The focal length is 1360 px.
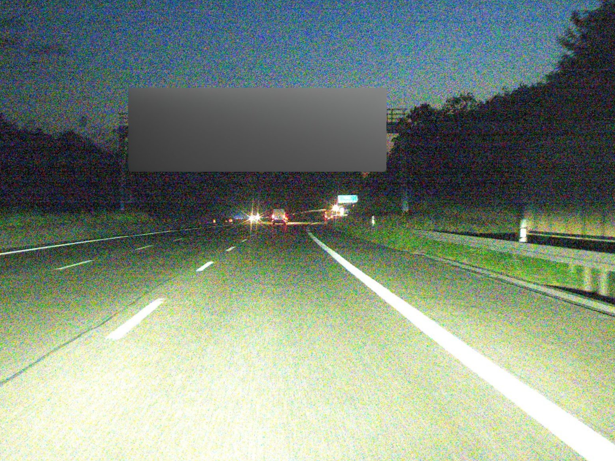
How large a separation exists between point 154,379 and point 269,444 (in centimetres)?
360

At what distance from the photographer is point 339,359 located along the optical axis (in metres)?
14.0

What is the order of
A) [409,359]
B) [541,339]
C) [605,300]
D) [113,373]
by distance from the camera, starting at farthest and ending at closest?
[605,300], [541,339], [409,359], [113,373]

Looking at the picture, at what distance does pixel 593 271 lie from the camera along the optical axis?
28072mm

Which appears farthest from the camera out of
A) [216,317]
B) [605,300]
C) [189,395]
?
[605,300]

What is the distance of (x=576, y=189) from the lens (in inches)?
1386

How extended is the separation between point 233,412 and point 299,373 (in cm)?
256

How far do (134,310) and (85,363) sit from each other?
695cm

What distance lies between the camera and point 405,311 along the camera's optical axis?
20.4 metres

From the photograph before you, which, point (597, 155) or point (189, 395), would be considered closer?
point (189, 395)

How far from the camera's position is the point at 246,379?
1229 centimetres

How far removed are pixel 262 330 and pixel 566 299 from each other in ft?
27.6

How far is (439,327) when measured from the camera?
58.4 feet

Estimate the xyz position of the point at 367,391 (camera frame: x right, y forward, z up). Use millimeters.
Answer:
(508, 11586, -1366)

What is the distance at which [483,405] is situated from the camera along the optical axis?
35.3 feet

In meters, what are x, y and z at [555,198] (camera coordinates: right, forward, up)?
(6.93, 37.96, 0.88)

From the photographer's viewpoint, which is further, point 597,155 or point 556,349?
point 597,155

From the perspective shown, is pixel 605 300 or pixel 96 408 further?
pixel 605 300

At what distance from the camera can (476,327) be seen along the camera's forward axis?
17965 millimetres

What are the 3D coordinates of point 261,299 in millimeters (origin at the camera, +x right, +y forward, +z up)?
(-783, 23163, -1163)

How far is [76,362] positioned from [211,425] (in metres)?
4.07

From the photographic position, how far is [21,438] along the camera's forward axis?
898cm

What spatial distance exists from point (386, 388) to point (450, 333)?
5.45 m
